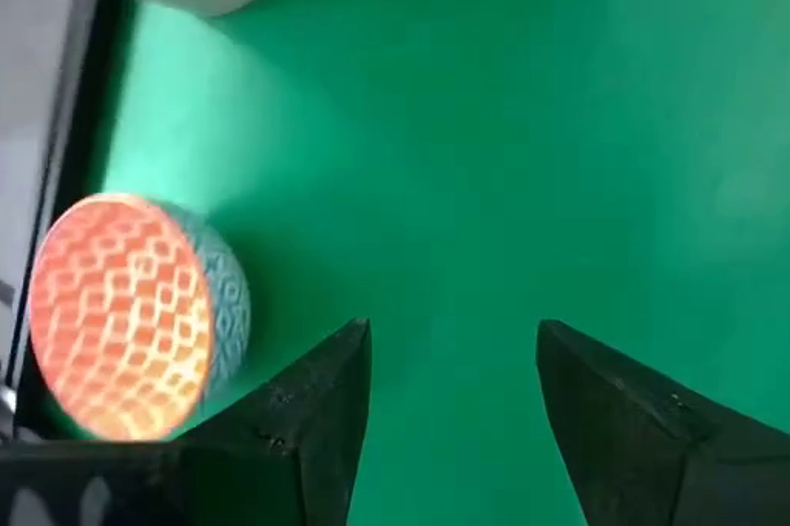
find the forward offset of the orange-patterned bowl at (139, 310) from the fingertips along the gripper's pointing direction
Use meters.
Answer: Around 0.133 m.
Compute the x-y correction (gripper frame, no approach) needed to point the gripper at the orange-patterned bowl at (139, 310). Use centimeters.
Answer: 15.0 cm to the left, 6.0 cm down.
